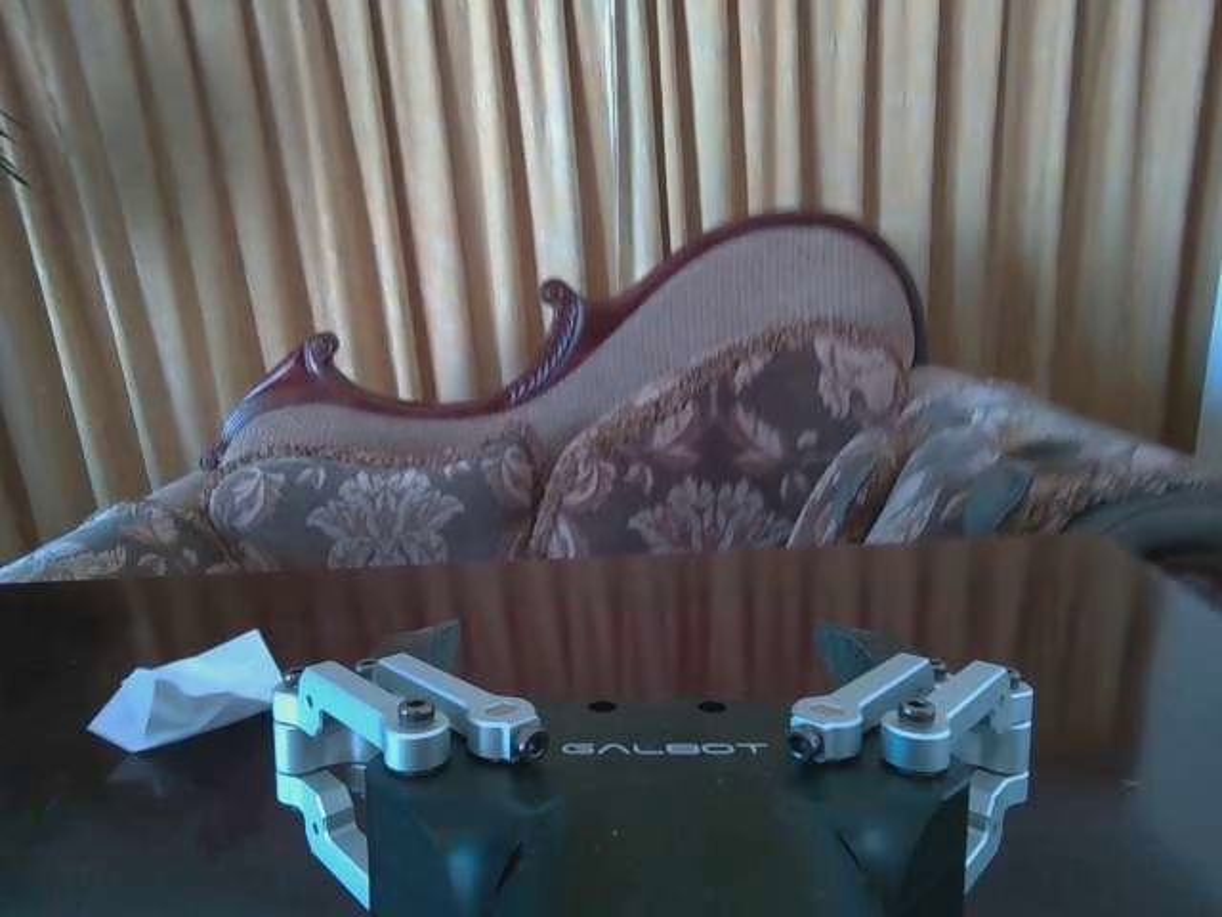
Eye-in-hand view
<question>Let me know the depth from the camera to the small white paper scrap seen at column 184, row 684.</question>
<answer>Depth: 15.1 in.</answer>
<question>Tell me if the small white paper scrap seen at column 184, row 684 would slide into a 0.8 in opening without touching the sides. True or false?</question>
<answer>false</answer>
